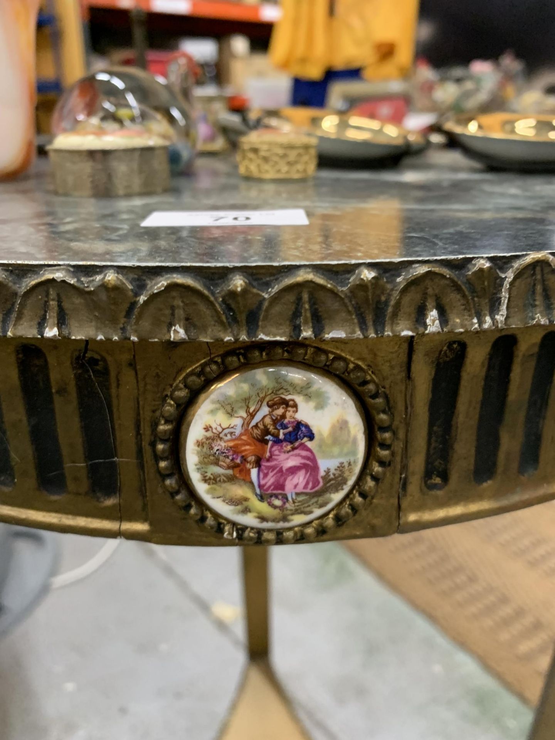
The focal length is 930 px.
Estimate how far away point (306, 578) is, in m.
0.943
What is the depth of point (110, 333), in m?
0.381
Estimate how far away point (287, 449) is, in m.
0.408
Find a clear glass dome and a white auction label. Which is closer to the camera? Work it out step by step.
Clear glass dome: pixel (129, 110), depth: about 62.9 cm
White auction label: pixel (228, 218), depth: about 46.3 cm
Comparison: 46.3 < 62.9
Closer to the camera: white auction label
